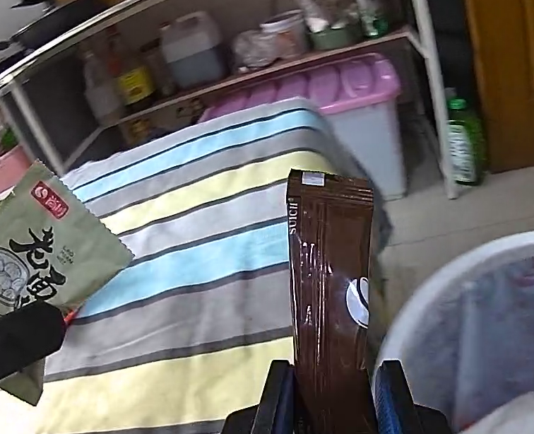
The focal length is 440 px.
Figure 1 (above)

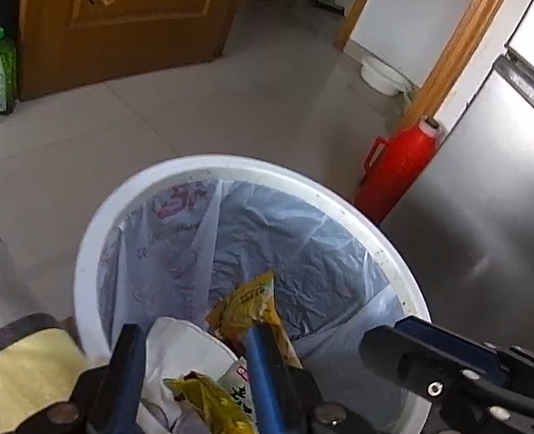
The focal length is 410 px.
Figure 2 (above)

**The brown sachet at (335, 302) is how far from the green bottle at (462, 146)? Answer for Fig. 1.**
Around 103.3 cm.

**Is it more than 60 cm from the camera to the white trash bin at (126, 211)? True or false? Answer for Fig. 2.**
False

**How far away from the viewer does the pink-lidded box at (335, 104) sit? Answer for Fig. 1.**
The depth is 98.2 cm.

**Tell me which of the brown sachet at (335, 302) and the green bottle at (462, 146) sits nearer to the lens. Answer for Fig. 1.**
Closer: the brown sachet

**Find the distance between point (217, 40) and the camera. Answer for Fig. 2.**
The camera is 142.9 cm from point (217, 40).

